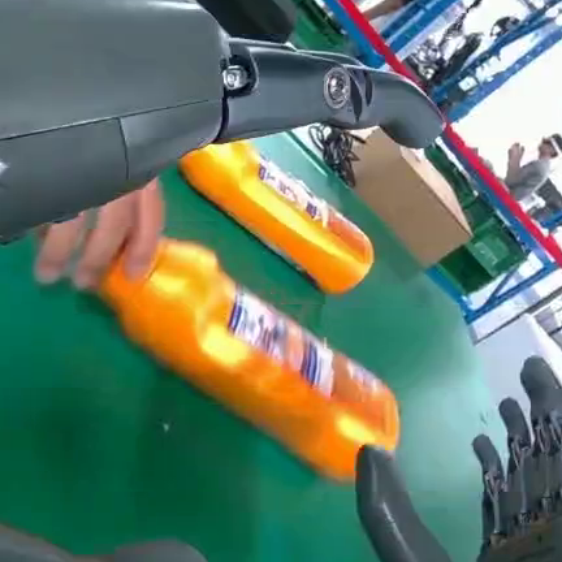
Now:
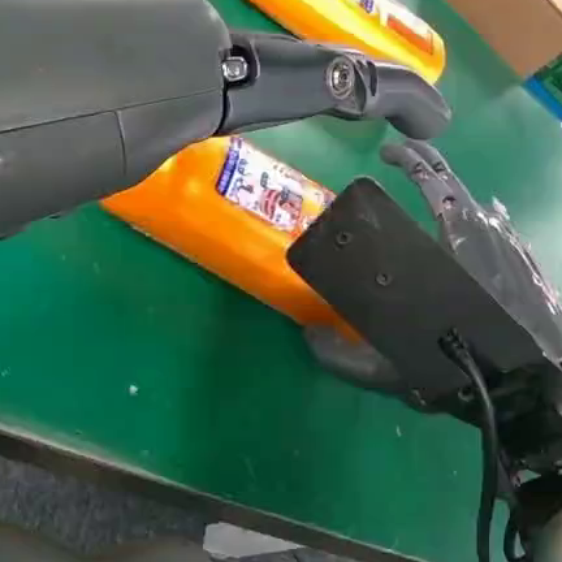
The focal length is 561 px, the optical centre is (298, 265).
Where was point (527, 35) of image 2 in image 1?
[427, 232]
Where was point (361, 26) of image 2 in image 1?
[307, 228]
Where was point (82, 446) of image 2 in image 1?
out of view
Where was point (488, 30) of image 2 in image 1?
[396, 226]
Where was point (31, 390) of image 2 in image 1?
out of view
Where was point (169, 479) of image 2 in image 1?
out of view
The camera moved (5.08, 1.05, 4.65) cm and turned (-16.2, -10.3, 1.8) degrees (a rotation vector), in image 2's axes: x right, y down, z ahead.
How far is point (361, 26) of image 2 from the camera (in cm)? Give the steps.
Match in image 1: (307, 228)
Lens distortion: small
Corrected for the turn = (307, 228) rotated by (16.2, 10.3, -1.8) degrees = (410, 56)
Parallax in x = 410 − 361 = 49 px
Pixels from centre = 410 − 298 = 112 px
Depth = (focal length × move right − pixels from centre × move ahead) ÷ parallax = (561 × 5.08 − 112 × 4.65) ÷ 49 = (2849.88 − 520.8) ÷ 49 = 2329.08 ÷ 49 = 47.5 cm
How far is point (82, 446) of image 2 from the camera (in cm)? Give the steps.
Match in image 1: out of view, so can't triangulate
Depth ≈ 24.9 cm
